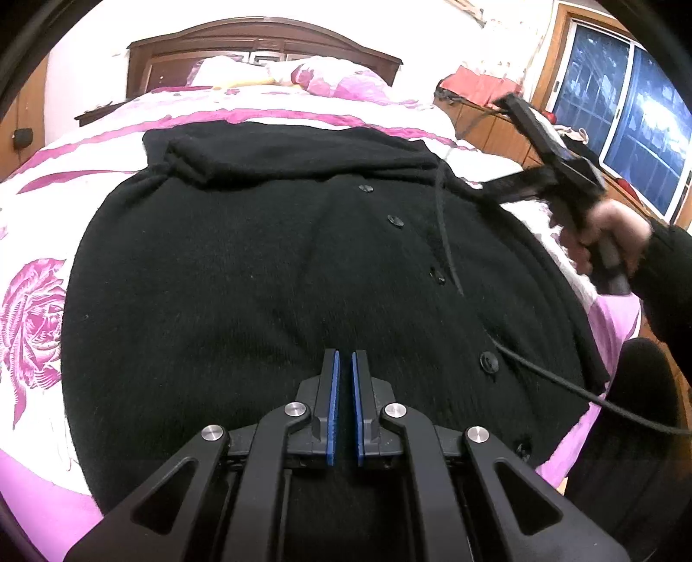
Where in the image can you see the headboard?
[259, 37]

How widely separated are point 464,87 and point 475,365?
2583 mm

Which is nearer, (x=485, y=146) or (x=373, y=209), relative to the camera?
(x=373, y=209)

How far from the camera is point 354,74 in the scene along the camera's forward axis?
828 mm

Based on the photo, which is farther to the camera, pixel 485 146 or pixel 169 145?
pixel 485 146

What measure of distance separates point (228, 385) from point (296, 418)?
35mm

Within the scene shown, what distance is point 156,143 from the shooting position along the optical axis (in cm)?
21.8

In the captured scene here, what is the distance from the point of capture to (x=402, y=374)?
10.5 cm

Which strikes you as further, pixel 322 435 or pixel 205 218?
pixel 205 218

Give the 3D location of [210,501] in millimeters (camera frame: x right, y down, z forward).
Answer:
(-32, 49, 41)

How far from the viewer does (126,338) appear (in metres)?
0.085

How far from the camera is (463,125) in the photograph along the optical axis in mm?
1754

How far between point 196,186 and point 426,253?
0.175m

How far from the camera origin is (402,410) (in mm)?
73

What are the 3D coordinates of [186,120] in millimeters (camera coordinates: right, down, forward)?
(-318, -340, 380)

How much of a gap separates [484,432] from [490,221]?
0.737 ft

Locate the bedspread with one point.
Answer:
(37, 180)

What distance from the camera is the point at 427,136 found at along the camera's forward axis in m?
0.550

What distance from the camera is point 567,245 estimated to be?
0.202m

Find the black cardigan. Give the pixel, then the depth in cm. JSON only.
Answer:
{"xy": [259, 277], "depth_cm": 12.3}
